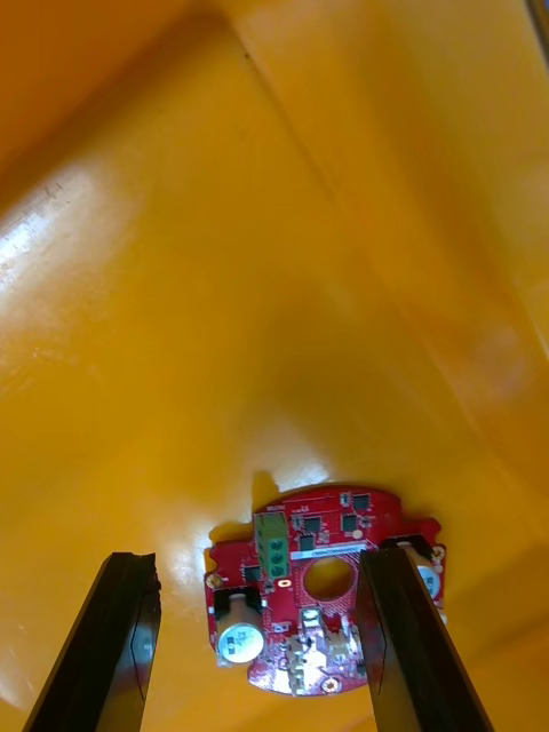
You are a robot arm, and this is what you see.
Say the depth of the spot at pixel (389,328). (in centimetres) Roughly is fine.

14 cm

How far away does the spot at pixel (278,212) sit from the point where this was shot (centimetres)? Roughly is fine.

12 cm

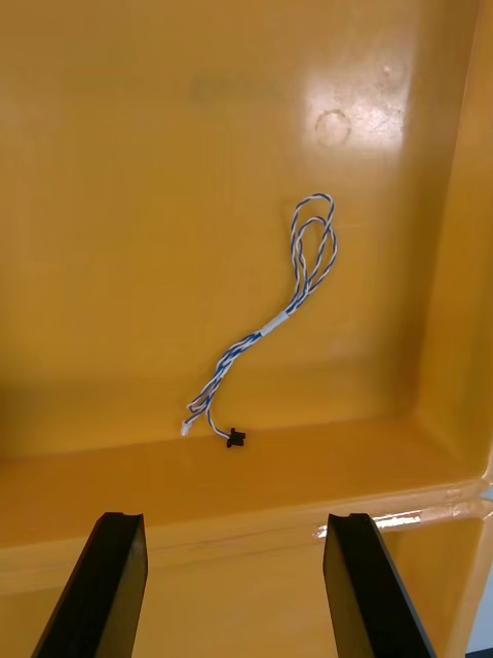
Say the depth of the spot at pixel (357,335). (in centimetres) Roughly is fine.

26 cm

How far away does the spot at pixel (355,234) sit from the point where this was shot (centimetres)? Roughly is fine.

24 cm

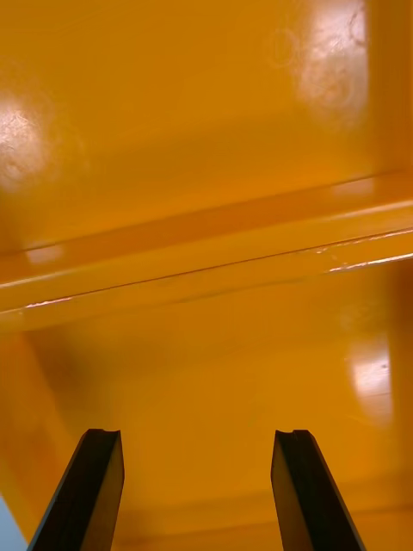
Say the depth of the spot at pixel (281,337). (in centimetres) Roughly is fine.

26 cm

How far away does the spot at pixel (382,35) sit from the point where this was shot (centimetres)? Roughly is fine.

19 cm

